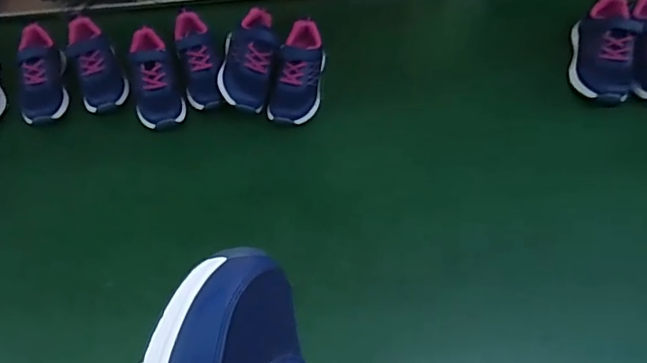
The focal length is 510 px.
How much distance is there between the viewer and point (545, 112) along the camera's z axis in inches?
34.94

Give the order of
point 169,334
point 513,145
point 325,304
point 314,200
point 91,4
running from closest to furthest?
point 169,334
point 325,304
point 314,200
point 513,145
point 91,4

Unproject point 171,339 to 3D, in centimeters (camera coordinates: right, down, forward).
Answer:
(-7.1, 7.3, 22.3)

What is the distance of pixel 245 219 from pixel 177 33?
0.356 meters

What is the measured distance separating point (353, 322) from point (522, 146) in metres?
0.415

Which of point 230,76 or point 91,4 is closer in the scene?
point 230,76

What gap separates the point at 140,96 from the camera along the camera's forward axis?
833 mm

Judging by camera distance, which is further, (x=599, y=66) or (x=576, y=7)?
(x=576, y=7)

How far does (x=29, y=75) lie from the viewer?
0.816 m

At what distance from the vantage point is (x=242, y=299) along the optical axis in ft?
0.766

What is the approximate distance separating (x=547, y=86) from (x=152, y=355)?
2.860 ft

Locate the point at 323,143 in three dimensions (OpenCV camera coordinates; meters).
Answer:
(-0.003, -0.059, 0.826)

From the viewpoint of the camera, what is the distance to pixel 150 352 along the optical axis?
0.223 m

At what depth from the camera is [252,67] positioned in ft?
2.730

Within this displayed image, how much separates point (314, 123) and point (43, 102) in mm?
464

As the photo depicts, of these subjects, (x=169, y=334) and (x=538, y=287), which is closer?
(x=169, y=334)

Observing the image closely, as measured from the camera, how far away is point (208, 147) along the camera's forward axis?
82.6cm

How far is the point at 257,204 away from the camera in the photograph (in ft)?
2.541

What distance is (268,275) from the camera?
255mm

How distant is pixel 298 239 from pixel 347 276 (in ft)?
0.293

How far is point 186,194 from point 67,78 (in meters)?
0.321

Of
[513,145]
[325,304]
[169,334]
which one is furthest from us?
[513,145]

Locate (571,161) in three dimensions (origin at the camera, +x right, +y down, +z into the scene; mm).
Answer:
(387, -28, 858)
